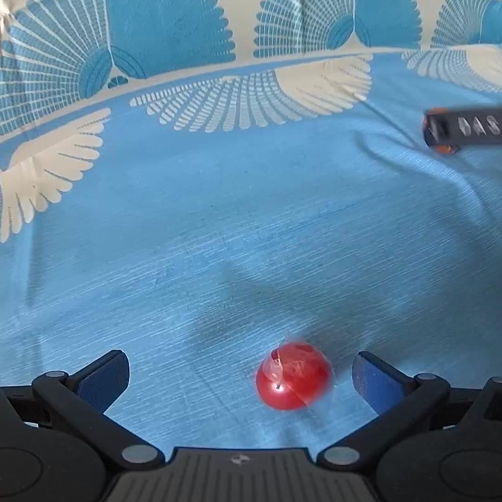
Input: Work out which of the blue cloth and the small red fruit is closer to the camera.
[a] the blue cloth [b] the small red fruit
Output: b
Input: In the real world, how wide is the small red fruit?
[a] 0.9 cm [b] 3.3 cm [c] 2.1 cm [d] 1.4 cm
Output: b
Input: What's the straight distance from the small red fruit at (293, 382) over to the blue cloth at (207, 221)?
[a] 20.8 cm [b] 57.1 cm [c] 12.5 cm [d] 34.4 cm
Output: c
